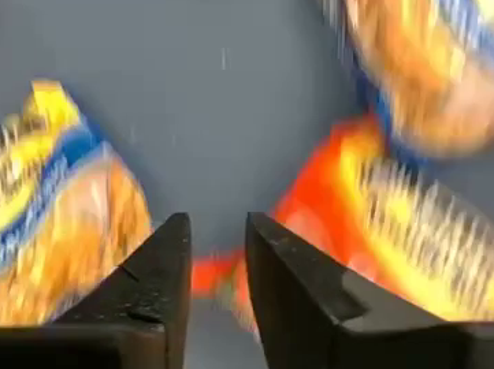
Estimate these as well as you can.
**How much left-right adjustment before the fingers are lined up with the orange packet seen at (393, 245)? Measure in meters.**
Right by 0.076 meters

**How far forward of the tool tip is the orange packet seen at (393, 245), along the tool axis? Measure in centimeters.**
6.5 centimeters

